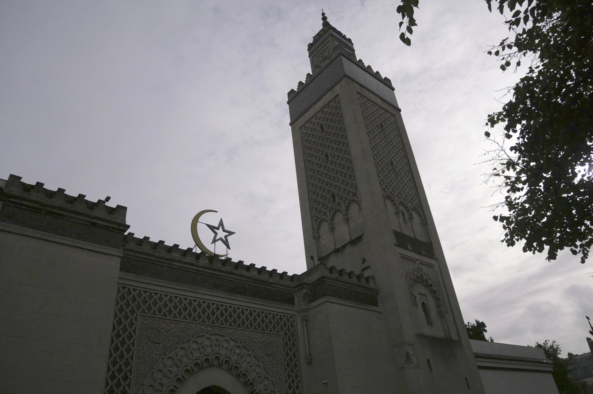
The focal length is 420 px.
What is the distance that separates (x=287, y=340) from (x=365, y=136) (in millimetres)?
7704

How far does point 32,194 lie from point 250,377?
5.68m

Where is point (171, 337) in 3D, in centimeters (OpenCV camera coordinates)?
(-252, 282, 852)

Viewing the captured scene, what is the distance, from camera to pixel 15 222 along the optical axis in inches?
279

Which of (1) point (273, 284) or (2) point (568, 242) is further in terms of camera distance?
(1) point (273, 284)

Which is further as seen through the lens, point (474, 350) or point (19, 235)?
point (474, 350)

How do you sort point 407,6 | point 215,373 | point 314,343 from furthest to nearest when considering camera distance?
point 314,343 → point 215,373 → point 407,6

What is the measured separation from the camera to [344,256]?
1362 centimetres

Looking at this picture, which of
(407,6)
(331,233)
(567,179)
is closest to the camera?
(407,6)

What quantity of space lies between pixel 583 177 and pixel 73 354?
8579 millimetres

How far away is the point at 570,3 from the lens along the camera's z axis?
5.71 metres

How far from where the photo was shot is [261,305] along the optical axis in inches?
410

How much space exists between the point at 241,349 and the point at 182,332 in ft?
4.77

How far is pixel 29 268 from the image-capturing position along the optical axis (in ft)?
22.5

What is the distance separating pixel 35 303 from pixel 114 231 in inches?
74.1

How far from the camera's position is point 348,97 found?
51.9 feet

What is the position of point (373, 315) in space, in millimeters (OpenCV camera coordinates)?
(2138, 3265, 11734)

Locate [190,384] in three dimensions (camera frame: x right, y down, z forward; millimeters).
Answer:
(-2085, 3671, 8328)

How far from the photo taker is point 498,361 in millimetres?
15875

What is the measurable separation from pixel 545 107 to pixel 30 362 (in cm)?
873

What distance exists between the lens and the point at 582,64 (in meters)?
6.26

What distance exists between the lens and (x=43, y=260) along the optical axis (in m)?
7.07

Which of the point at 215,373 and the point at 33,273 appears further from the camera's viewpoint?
the point at 215,373
